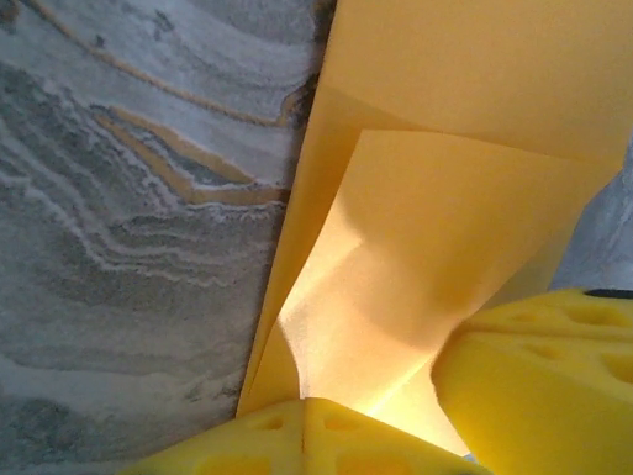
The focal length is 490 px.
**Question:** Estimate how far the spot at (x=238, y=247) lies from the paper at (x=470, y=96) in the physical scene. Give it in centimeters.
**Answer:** around 4.7 centimetres

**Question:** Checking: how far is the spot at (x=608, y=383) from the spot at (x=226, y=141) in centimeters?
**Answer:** around 6.7 centimetres

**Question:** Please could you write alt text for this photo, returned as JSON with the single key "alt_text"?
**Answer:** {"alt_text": "Close-up of yellow gripper fingers beside a folded yellow-orange sheet on a grey surface with a wavy stone pattern."}

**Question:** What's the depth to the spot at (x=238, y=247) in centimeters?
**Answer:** around 6.8 centimetres

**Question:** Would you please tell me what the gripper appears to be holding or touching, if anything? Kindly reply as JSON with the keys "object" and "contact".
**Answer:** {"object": "folded yellow-orange sheet, apparently paper", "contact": "the fingers are at the folded part and seem to be touching it, but a firm grip cannot be confirmed"}

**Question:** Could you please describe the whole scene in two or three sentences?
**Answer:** A folded yellow-orange sheet that looks like paper lies on a grey, stone-patterned surface with wavy white and tan bands. Two yellow gripper fingers reach in from the bottom and right edges, close to the folded part. Bright light falls on part of the sheet, leaving other areas in shadow.

